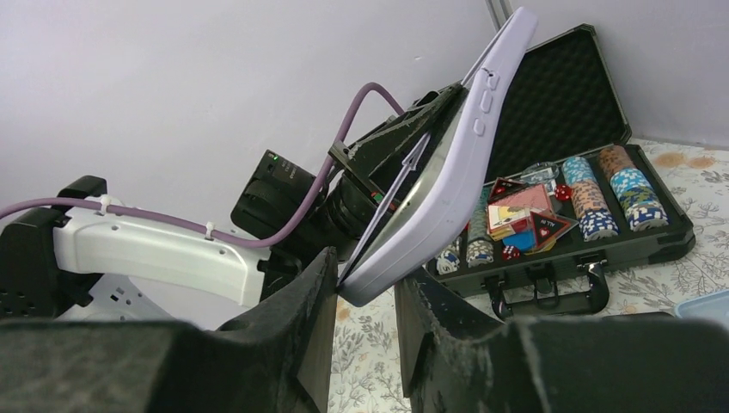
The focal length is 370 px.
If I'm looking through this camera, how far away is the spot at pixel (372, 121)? The camera is 74.5 centimeters from the spot at pixel (372, 121).
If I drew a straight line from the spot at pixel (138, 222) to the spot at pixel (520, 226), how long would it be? About 46.4 centimeters apart.
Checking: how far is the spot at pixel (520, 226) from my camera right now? About 52.4 centimeters from the camera.
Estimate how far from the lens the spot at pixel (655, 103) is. Looks like 59.5 centimeters.
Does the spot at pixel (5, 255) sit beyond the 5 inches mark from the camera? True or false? True.
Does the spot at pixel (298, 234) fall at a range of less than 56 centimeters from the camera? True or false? True.
